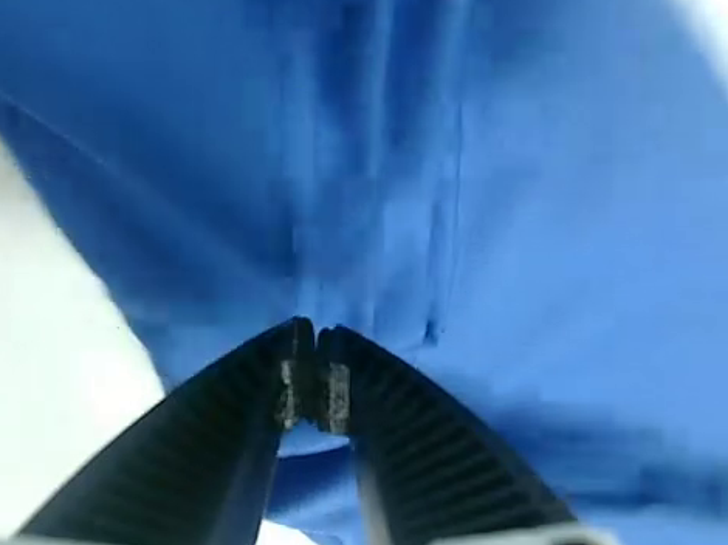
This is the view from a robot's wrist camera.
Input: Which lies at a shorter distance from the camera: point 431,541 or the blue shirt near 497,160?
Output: point 431,541
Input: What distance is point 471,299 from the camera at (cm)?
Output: 16.2cm
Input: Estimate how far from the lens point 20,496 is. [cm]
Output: 20.2cm
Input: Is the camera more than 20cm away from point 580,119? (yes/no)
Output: no
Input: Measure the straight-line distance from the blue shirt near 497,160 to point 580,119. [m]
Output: 0.018m
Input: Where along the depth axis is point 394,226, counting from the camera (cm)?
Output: 15.0cm
